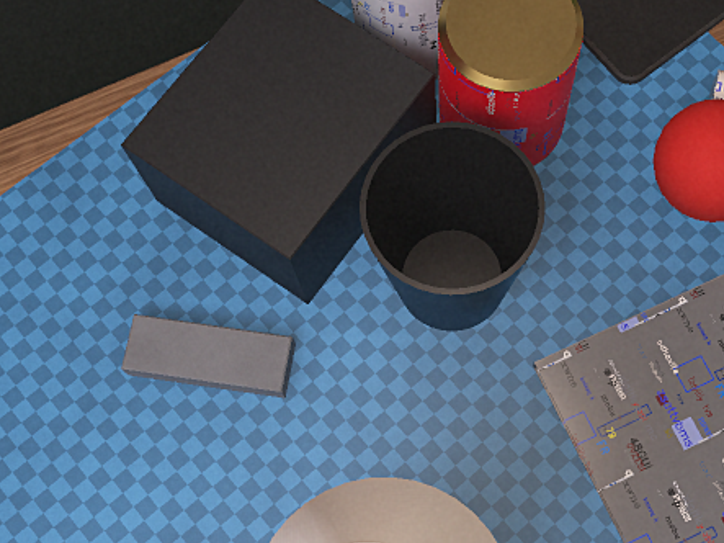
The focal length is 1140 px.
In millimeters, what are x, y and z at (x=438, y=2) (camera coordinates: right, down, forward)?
(41, -142, 605)

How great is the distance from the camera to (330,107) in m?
0.60

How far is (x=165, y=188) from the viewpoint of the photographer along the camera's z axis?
0.63 m

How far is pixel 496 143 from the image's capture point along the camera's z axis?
21.97 inches

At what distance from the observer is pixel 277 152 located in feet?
1.95

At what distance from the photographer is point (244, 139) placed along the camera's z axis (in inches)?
23.60

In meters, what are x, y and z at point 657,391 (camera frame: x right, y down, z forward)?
(0.161, 0.065, 0.610)

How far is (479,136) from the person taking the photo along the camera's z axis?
0.56 metres

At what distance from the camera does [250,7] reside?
0.62 meters

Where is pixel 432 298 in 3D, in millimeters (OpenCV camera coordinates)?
(34, 13, 547)

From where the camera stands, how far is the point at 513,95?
57.1cm

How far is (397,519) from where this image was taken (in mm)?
348
